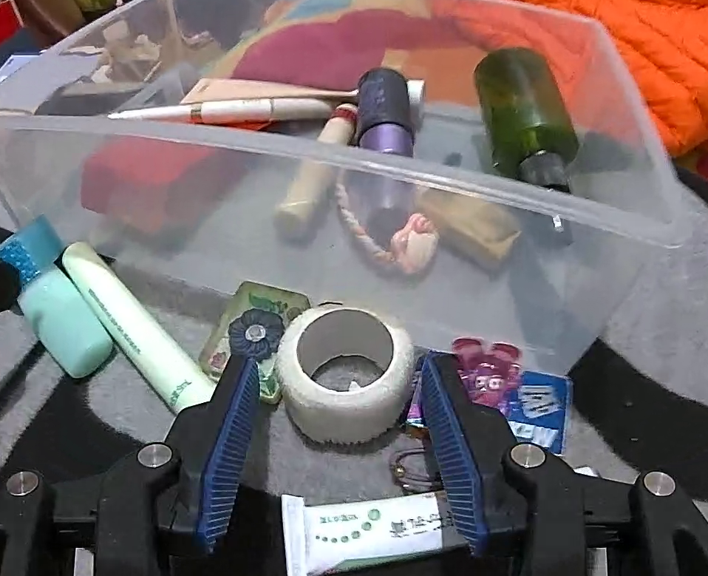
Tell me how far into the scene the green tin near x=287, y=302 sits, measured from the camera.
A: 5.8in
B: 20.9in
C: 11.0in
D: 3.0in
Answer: A
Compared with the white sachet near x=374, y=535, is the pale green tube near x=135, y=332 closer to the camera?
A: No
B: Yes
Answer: A
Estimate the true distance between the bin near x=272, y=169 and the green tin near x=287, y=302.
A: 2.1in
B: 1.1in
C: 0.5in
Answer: A
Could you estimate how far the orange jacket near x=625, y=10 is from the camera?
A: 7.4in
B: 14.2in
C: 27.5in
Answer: B
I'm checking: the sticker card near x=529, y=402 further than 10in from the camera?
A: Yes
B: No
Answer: B
